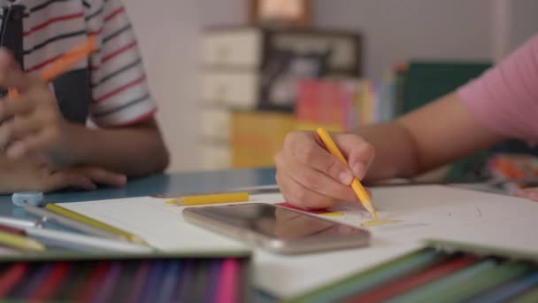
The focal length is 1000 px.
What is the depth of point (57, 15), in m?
1.095
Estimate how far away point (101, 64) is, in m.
1.143
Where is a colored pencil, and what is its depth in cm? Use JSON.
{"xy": [84, 242], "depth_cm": 71.0}
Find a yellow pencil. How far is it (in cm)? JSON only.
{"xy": [94, 223], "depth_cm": 75.5}
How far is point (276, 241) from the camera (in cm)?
68.5
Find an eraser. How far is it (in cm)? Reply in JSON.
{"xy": [28, 198], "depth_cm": 87.8}
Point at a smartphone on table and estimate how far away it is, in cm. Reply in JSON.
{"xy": [277, 228], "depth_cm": 73.3}
